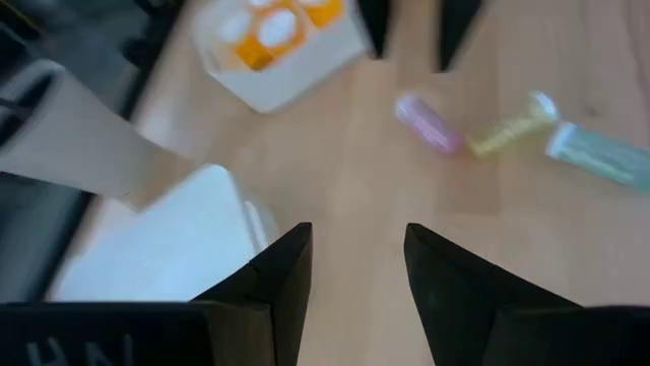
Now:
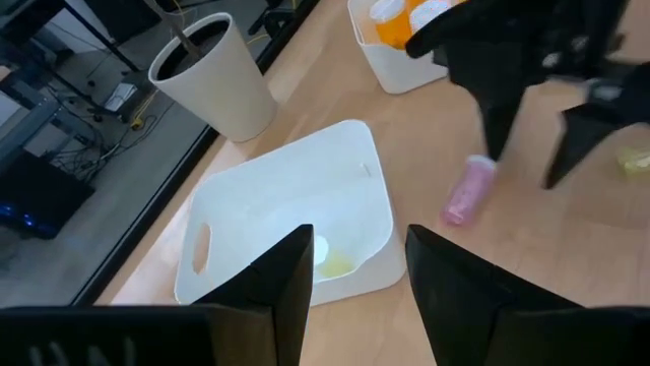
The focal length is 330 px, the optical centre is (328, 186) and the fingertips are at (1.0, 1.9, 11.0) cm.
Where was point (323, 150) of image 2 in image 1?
[195, 199]
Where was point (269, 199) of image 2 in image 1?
[158, 258]
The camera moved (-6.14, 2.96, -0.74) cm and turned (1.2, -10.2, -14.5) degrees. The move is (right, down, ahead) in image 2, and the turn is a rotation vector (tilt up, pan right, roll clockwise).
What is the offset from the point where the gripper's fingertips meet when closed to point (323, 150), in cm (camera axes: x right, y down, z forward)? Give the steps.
In image 1: (195, 199)
Lens distortion: small
Corrected for the turn = (195, 199) rotated by (-1.2, 10.2, 14.5) degrees = (259, 180)
Shift in x = 259 - 323 = -64 px
Pixels from centre = 259 - 328 = -69 px
Depth = (focal length * move right - pixels from centre * move ahead) / shift = (330 * (-6.14) - (-69) * (-0.74)) / (-64) = (-2026.2 - 51.06) / (-64) = -2077.26 / (-64) = 32.5 cm
Right of the camera = (x - centre x) * depth / focal length = (323 - 328) * 32.5 / 330 = -0.5 cm
Down from the camera = (y - centre y) * depth / focal length = (150 - 186) * 32.5 / 330 = -3.5 cm
From the fingertips = (right, down, depth) - fingertips = (-0.5, -3.5, 32.5) - (1.0, 1.9, 11.0) = (-1.5, -5.4, 21.5) cm
If I closed now, would that point be between the fingertips? no
